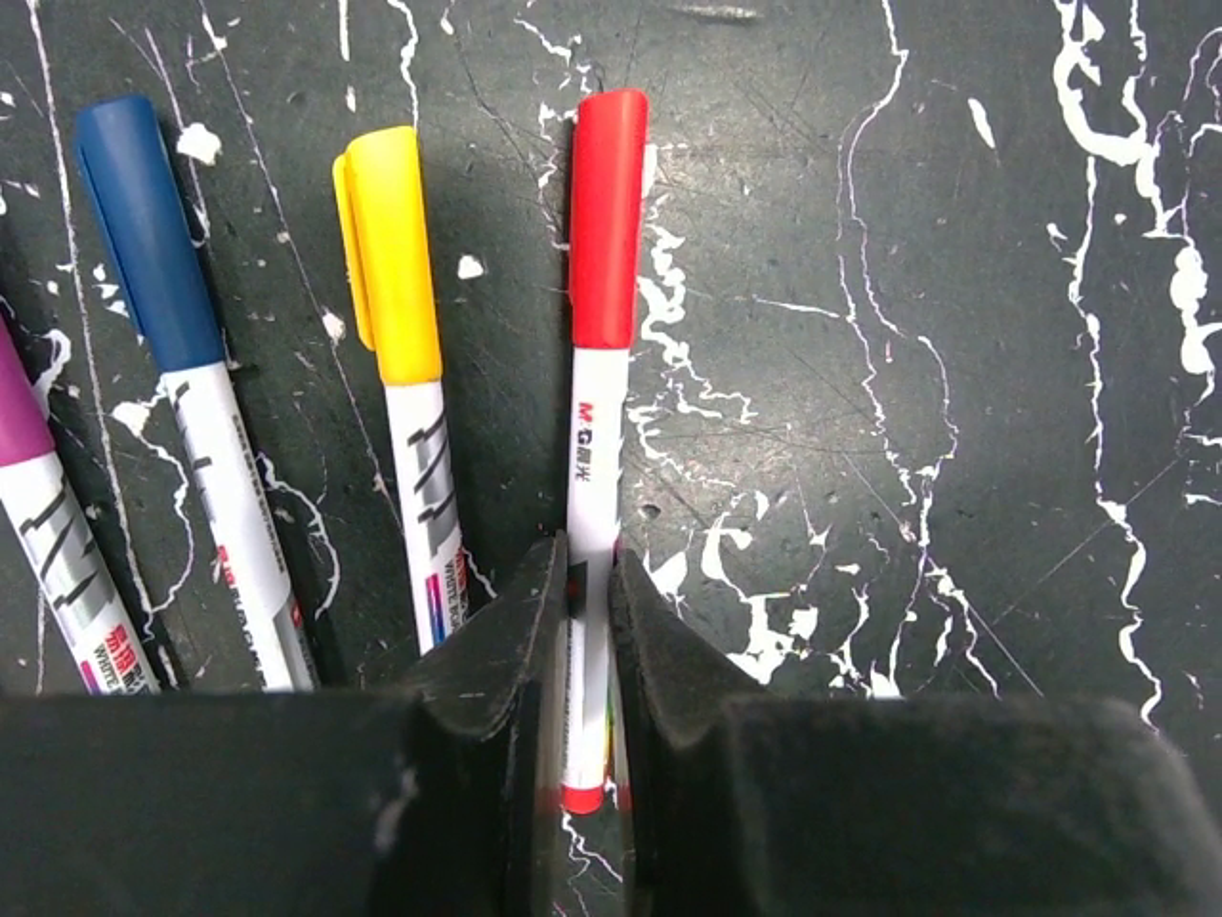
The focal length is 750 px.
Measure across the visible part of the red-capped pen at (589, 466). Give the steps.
Physical size ≈ 14.2 cm
Edges: (568, 810), (613, 91)
Size in the image = √((613 − 568)² + (810 − 91)²) = 720 px
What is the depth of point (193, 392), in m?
0.126
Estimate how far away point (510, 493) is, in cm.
14.9
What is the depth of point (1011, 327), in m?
0.155
